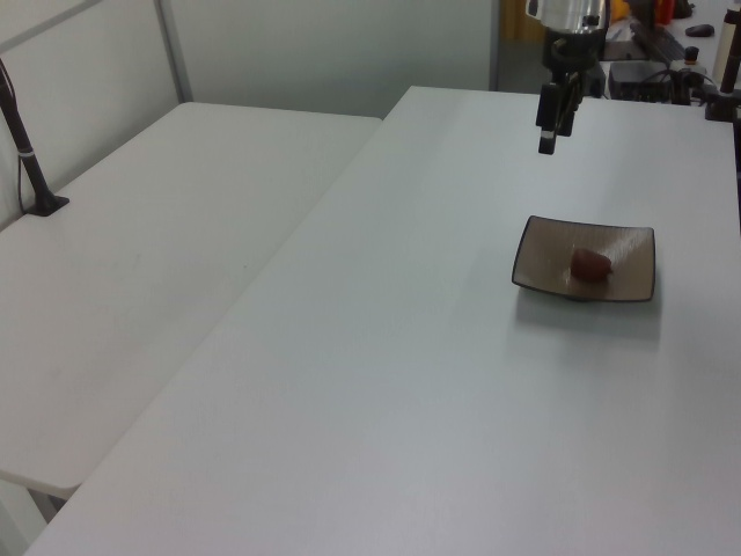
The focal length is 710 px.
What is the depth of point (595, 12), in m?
0.927
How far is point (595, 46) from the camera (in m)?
0.969
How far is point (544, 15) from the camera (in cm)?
95.9
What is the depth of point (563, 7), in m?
0.929
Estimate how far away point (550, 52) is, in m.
0.973
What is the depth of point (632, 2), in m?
0.836
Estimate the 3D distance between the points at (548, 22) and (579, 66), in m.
0.073
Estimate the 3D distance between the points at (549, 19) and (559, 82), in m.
0.086
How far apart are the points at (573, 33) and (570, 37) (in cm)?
4.8
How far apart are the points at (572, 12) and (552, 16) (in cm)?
2.8
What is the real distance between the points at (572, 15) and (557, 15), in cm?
2.0
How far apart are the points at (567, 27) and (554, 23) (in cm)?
2.0
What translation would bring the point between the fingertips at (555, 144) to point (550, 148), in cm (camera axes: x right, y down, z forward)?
-2.0, 1.6, -4.9
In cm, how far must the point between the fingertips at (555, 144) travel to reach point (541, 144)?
5.9
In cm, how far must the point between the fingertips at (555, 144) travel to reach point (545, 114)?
7.4
